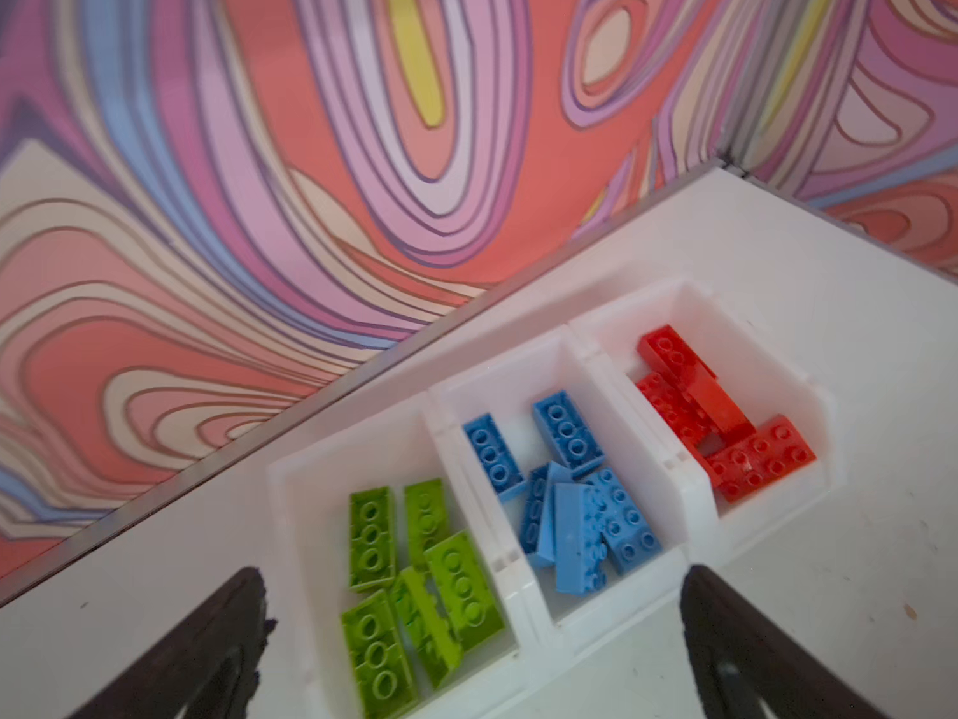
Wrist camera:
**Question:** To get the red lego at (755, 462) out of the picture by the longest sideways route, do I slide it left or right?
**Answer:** left

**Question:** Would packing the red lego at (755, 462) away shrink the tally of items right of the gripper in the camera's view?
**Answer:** yes

